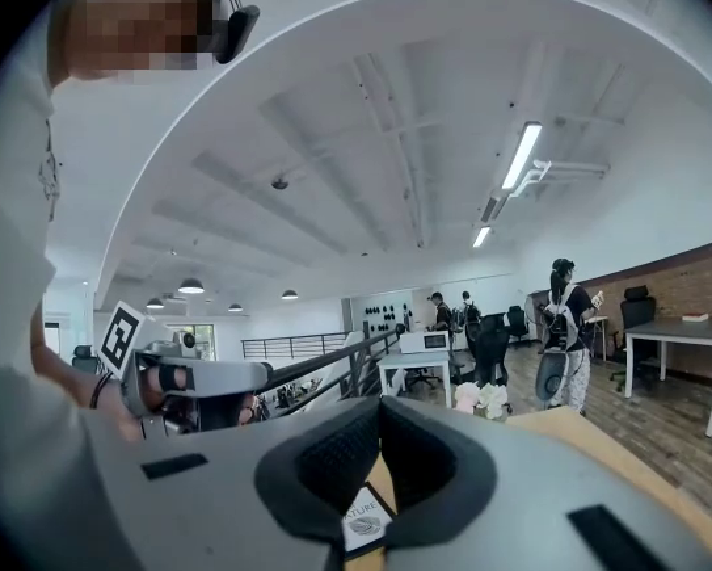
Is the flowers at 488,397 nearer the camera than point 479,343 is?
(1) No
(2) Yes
(2) Yes
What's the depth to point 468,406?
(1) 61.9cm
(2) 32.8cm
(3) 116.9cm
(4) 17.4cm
(2) 32.8cm
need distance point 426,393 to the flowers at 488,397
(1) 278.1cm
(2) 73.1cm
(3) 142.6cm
(1) 278.1cm
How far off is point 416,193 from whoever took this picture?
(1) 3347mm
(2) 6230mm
(1) 3347mm
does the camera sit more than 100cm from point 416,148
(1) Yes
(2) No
(1) Yes
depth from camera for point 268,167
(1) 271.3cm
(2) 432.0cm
(1) 271.3cm
